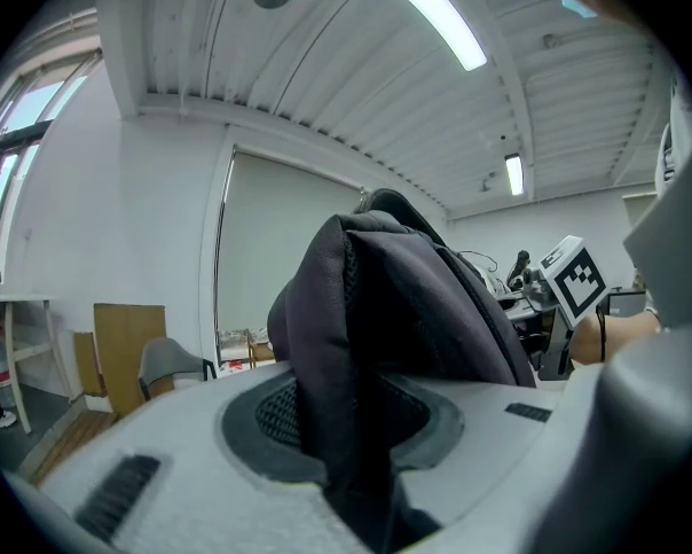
<question>Kindly provide the distance between the spot at 264,358 and the spot at 490,195. I need it in feet. Just the number.</question>
<answer>14.0</answer>
<question>Could you estimate how far the spot at 285,236 is from the camera (feet)? Just the number.</question>
<answer>5.5</answer>
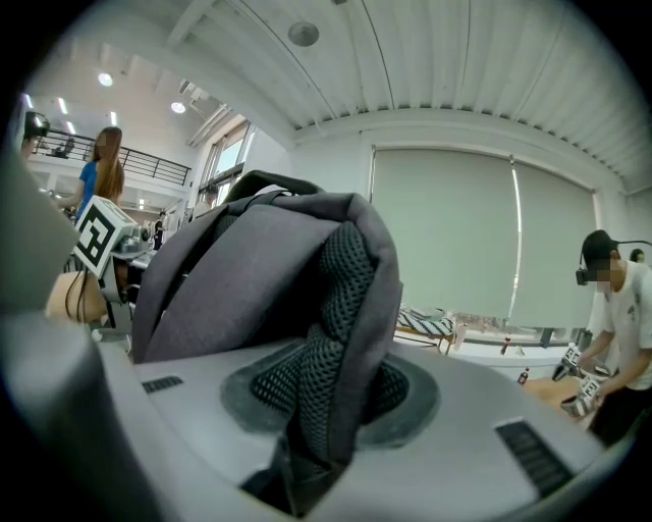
<question>Kindly provide the distance between the spot at 467,295 and the spot at 459,201. I need it in feet. Just the number.</question>
<answer>3.2</answer>
<question>Could you estimate how far the spot at 467,295 is from the camera (feet)? Just the number.</question>
<answer>4.0</answer>
